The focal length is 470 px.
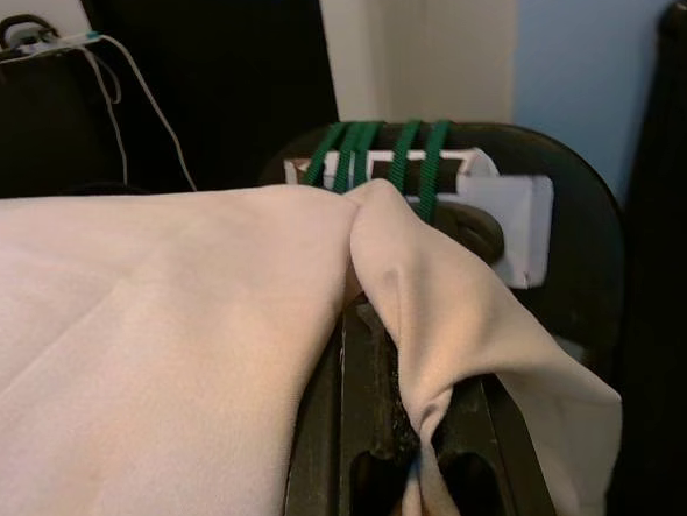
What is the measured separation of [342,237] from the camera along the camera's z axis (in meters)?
0.110

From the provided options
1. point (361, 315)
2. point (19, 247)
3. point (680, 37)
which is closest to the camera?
point (361, 315)

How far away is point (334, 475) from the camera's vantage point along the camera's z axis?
0.061 meters

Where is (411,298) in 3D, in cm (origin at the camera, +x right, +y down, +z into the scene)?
(1.1, 0.7, 7.8)

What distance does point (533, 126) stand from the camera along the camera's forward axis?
473 mm

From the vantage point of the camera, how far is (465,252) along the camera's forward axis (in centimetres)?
9.9

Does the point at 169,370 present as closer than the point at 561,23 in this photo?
Yes

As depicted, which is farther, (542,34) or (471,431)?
(542,34)

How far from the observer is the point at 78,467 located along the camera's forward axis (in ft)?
0.218

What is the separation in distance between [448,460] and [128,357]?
54 millimetres

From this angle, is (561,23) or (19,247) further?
(561,23)

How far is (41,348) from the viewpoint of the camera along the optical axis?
0.084 m

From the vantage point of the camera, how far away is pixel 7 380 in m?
0.079

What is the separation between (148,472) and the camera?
63 mm

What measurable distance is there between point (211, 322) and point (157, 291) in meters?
0.019

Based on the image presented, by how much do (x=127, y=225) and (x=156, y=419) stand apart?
7.0 cm

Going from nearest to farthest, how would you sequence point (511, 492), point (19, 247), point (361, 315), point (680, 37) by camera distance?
1. point (511, 492)
2. point (361, 315)
3. point (19, 247)
4. point (680, 37)

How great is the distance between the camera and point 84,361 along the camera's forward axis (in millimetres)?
81

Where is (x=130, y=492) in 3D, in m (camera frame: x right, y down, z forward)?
(-0.028, 0.031, 0.062)

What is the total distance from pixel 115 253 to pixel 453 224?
33.2 centimetres

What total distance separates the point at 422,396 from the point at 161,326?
48mm

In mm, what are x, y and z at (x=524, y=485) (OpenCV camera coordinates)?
(24, 30, 63)
